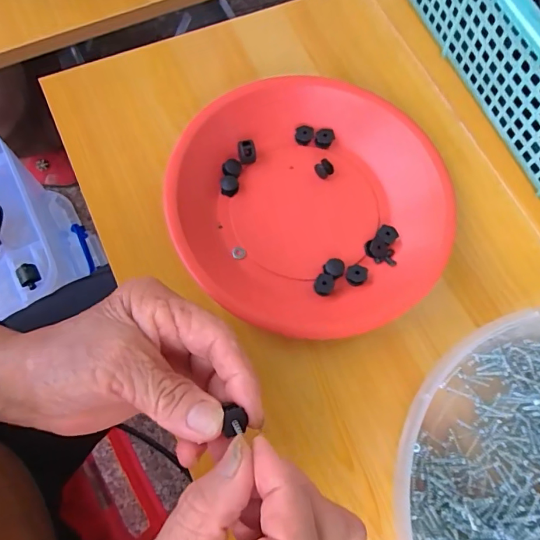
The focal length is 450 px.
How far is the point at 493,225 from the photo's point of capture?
37.8 cm

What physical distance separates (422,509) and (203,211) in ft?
0.75

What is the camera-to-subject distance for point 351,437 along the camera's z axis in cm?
29.0

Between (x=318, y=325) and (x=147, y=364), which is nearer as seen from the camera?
(x=147, y=364)

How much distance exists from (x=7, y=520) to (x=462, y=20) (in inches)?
19.07

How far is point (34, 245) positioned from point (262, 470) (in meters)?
0.48

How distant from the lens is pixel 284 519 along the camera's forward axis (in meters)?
0.16

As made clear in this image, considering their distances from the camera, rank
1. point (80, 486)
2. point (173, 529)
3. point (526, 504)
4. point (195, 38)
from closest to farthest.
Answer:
point (173, 529) → point (526, 504) → point (195, 38) → point (80, 486)

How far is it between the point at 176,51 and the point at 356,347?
0.907 feet

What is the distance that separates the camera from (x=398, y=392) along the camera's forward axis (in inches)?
11.92

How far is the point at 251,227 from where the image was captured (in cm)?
33.6

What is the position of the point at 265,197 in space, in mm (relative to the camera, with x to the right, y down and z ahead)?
(-5, -54, 343)

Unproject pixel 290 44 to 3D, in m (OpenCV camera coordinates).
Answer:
(0.015, -0.195, 0.399)

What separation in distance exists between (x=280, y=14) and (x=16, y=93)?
40.1 cm

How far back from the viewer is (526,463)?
289mm

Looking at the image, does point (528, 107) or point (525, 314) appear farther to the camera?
point (528, 107)

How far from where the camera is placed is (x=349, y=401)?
0.977ft

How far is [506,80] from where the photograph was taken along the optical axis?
34.2cm

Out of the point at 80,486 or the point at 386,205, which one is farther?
the point at 80,486

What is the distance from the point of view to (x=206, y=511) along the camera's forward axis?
6.61 inches

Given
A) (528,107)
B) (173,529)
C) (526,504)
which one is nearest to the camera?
(173,529)

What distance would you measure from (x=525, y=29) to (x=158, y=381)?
1.012 ft

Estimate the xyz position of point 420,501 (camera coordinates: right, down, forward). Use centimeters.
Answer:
(8.5, 13.4, 26.8)
